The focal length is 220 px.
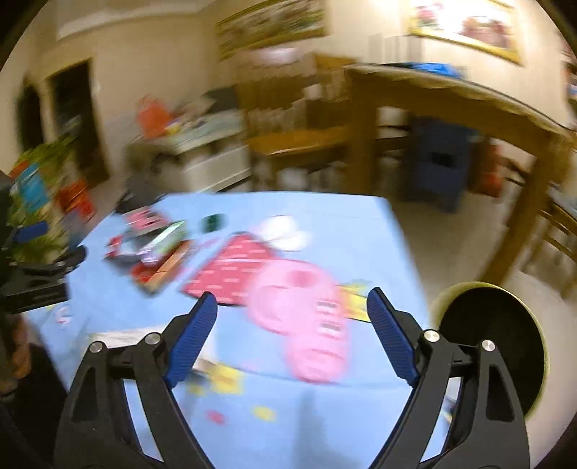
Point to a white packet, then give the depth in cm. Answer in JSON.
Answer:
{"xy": [119, 339], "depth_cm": 15.0}

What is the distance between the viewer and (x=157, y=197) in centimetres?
46.0

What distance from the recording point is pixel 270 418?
12.9cm

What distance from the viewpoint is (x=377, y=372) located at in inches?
6.17

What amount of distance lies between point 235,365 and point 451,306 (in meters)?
0.292

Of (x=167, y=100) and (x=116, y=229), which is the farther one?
(x=167, y=100)

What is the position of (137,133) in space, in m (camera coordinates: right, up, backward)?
(-2.221, 1.418, -2.393)

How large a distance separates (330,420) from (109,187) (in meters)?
3.043

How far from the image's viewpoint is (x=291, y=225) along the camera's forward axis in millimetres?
341

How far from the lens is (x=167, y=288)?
248 millimetres

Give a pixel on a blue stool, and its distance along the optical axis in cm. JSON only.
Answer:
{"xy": [439, 158], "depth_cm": 106.5}

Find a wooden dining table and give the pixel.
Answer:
[468, 101]

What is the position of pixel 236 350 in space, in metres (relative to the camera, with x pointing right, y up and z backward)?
(-0.052, -0.112, -0.183)

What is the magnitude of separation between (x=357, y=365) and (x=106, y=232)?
53.0 centimetres

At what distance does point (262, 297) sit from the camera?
0.771ft

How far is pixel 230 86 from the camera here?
8.709ft

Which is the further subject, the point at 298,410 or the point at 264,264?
the point at 264,264

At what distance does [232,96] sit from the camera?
2620 millimetres

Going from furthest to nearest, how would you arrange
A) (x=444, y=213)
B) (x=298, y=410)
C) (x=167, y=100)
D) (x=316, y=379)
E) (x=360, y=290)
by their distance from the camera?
(x=167, y=100) > (x=444, y=213) > (x=360, y=290) > (x=316, y=379) > (x=298, y=410)

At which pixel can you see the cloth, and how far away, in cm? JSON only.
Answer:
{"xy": [324, 216], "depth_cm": 35.7}

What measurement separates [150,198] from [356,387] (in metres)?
0.526
